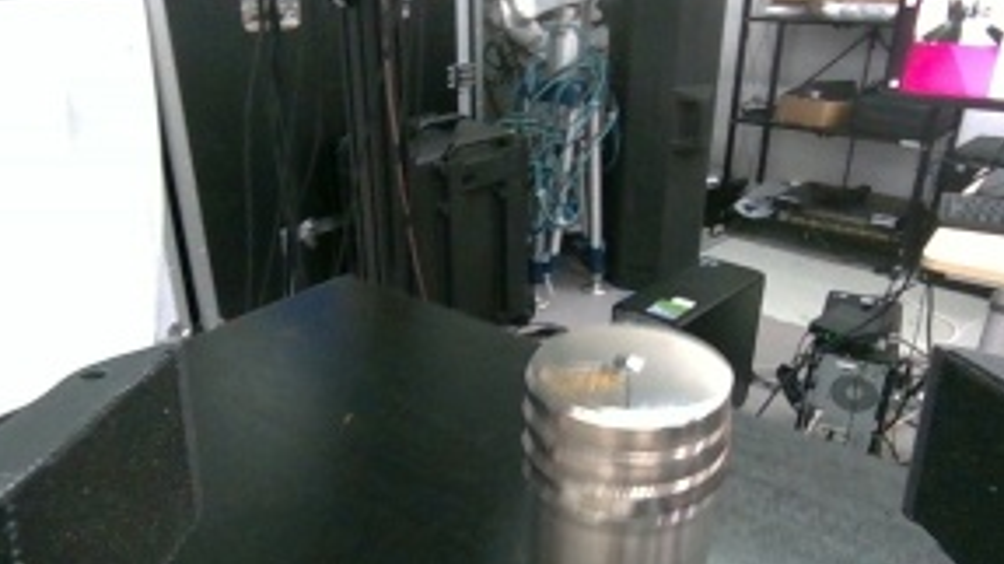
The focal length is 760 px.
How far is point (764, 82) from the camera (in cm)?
305.4
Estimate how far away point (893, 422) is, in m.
1.633
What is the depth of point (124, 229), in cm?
170.5
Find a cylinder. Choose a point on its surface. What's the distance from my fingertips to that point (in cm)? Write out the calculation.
Where the fingertips would meet: at (539, 371), depth ≈ 11.2 cm
Cylinder: at (624, 523), depth ≈ 14.4 cm
Ahead = object depth − fingertip depth = 14.4 − 11.2 = 3.2 cm
Right of the fingertips ≈ 1.9 cm
Down from the fingertips ≈ 3.1 cm
Straight-line distance = √(ahead² + right² + down²) = √(3.2² + 1.9² + 3.1²) = 4.8 cm
